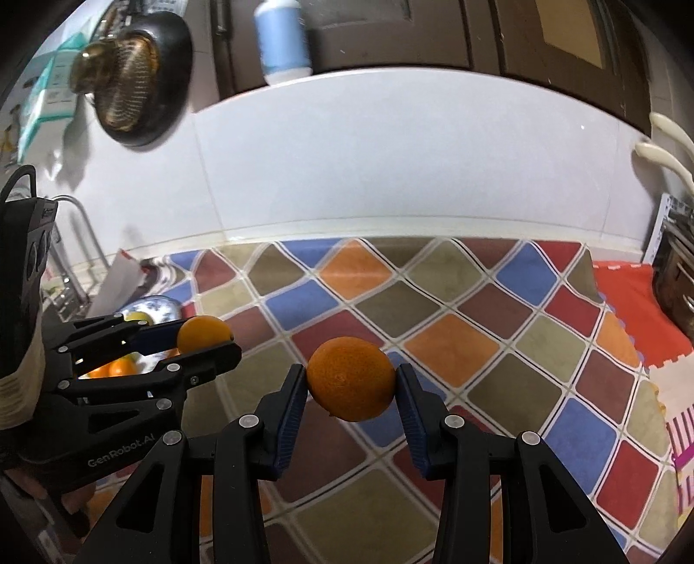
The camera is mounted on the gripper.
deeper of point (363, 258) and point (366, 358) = point (363, 258)
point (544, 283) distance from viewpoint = 270 mm
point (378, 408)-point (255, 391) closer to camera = point (378, 408)
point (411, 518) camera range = 121 mm
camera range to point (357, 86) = 225 mm
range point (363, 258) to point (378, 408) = 232 mm
